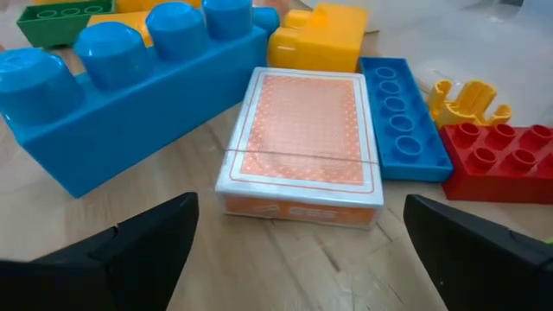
- the long blue block at [130, 82] lateral side vs the fingertips: left
- range to the red block at [497, 160] from gripper tips: 9 centimeters
- measured fingertip distance to the yellow block at [320, 37]: 11 centimeters
- the long blue block at [130, 82] forward distance from tips along the tool axis: 3 centimeters
